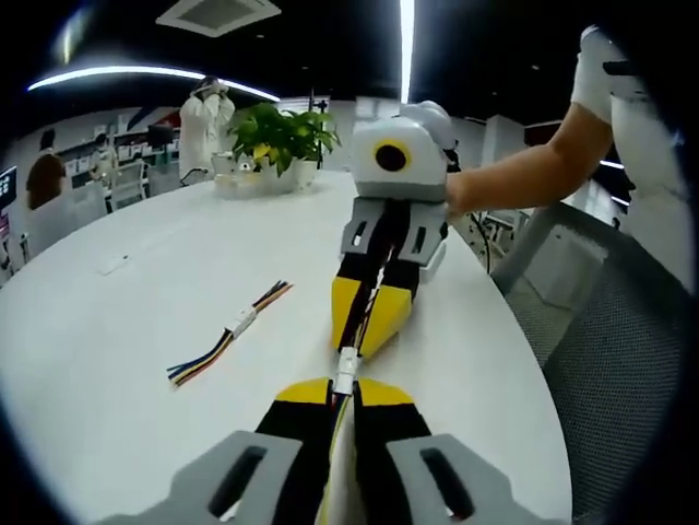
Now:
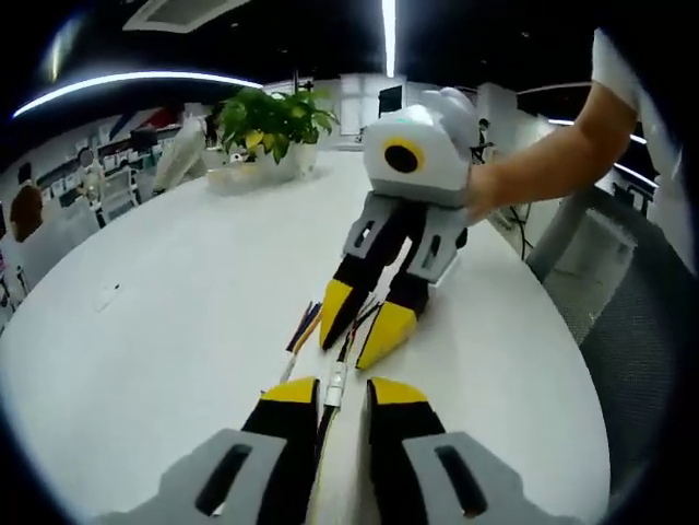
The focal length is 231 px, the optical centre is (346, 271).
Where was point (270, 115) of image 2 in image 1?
[278, 131]
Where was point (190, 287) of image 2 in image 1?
[189, 263]
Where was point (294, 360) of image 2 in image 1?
[256, 316]
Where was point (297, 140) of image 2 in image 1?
[300, 156]
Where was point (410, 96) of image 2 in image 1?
hidden
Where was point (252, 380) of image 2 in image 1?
[222, 326]
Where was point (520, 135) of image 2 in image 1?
hidden
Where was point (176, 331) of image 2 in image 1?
[171, 291]
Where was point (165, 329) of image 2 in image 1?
[163, 289]
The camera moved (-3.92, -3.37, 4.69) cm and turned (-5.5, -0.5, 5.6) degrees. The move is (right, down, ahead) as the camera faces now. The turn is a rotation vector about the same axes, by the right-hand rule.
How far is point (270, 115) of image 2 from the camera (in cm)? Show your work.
Match in image 1: (278, 131)
Lens distortion: too large to triangulate
Estimated depth ≈ 50.5 cm
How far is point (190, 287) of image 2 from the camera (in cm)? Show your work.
Match in image 1: (189, 263)
Lens distortion: too large to triangulate
Estimated depth ≈ 22.1 cm
